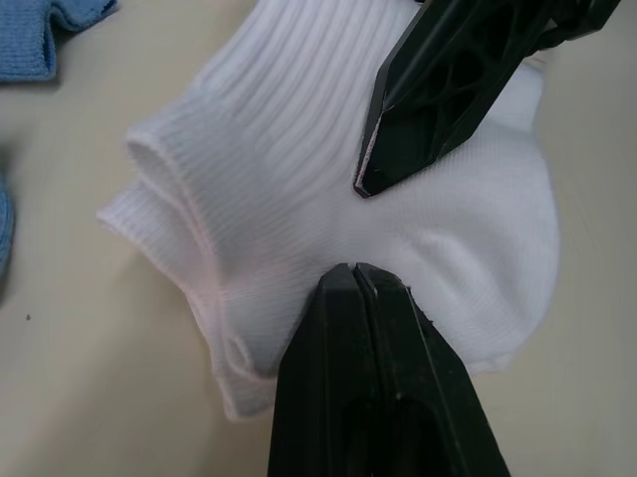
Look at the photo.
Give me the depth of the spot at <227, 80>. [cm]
8.7 cm

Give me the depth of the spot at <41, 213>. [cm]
11.8 cm

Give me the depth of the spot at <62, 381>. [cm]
9.5 cm

